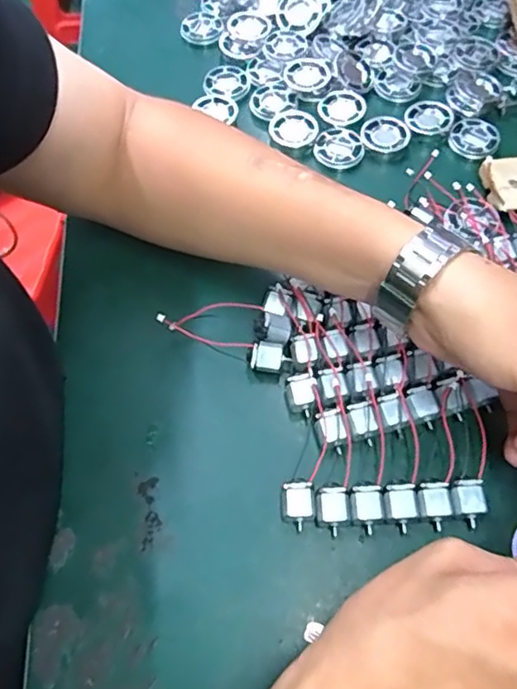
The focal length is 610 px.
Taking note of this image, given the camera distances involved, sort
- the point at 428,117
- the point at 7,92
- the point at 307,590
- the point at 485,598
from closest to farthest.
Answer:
1. the point at 485,598
2. the point at 7,92
3. the point at 307,590
4. the point at 428,117

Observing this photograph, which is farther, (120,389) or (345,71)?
(345,71)

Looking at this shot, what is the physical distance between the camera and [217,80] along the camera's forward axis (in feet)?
1.747

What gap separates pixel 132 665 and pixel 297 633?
0.090m

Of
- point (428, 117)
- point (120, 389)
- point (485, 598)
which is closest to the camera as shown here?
point (485, 598)

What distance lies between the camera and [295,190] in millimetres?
352

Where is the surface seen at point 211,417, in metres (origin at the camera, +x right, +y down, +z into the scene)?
(-0.031, 0.048, 0.398)

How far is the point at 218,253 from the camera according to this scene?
1.300 feet

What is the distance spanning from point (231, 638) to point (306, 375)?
15.9 centimetres

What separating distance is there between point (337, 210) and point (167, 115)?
0.133 metres

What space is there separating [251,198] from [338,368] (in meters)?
0.120

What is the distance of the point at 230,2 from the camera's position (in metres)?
0.572

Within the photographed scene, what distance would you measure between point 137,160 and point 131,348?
126mm

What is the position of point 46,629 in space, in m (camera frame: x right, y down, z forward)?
(-0.117, 0.158, 0.337)

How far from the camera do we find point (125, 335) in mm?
435

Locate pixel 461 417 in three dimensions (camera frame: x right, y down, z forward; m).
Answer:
(0.127, 0.045, 0.380)

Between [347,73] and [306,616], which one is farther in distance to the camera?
[347,73]

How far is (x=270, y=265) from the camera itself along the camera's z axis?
0.378m

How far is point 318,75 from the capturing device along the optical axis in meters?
0.525

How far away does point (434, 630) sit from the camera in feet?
0.761

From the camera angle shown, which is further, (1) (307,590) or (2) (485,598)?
(1) (307,590)

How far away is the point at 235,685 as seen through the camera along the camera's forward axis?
320 mm

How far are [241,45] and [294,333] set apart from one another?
0.304 meters
